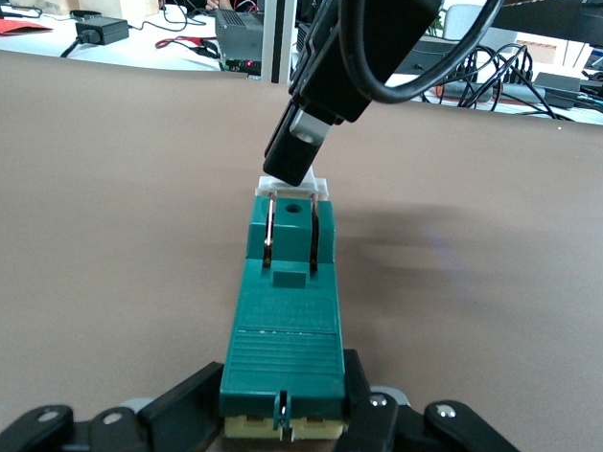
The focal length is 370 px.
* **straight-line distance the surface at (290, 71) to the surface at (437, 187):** 11 in
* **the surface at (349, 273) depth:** 9 in
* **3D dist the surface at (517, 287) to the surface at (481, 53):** 22 in
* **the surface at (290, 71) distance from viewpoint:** 20 in
